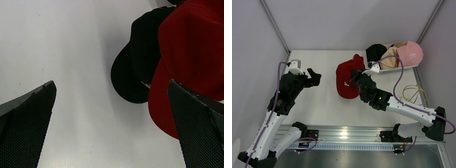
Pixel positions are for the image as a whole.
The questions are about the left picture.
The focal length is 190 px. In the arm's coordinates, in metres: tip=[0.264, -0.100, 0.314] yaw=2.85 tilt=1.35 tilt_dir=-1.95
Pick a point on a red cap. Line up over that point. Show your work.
Red cap: at (214, 40)
Going straight down, the gripper lands at: (63, 126)
Gap right in the image ≈ 0.139 m
Gap up in the image ≈ 0.072 m
Image right, in the arm's axes = (cos(yaw), sin(yaw)) = (cos(2.85), sin(2.85)) = (-0.958, 0.287)
Image up, in the arm's axes = (-sin(yaw), cos(yaw)) = (-0.287, -0.958)
Move = gap right * image right + gap up * image up = 0.139 * (-0.958, 0.287) + 0.072 * (-0.287, -0.958) = (-0.154, -0.029) m
New position = tip + move = (0.264, -0.100) + (-0.154, -0.029) = (0.110, -0.129) m
Length of the move = sqrt((-0.154)^2 + (-0.029)^2) = 0.157 m
Lined up before moving (within 0.02 m)? 0.157 >= 0.02, so no
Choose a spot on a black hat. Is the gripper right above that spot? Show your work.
Black hat: at (138, 60)
Going straight down, the gripper lands at: (63, 126)
Gap right in the image ≈ 0.117 m
Gap up in the image ≈ 0.112 m
Image right, in the arm's axes = (cos(yaw), sin(yaw)) = (cos(2.85), sin(2.85)) = (-0.958, 0.287)
Image up, in the arm's axes = (-sin(yaw), cos(yaw)) = (-0.287, -0.958)
Move = gap right * image right + gap up * image up = 0.117 * (-0.958, 0.287) + 0.112 * (-0.287, -0.958) = (-0.144, -0.074) m
New position = tip + move = (0.264, -0.100) + (-0.144, -0.074) = (0.120, -0.174) m
Length of the move = sqrt((-0.144)^2 + (-0.074)^2) = 0.162 m
Lined up (within 0.02 m)? 0.162 >= 0.02, so no
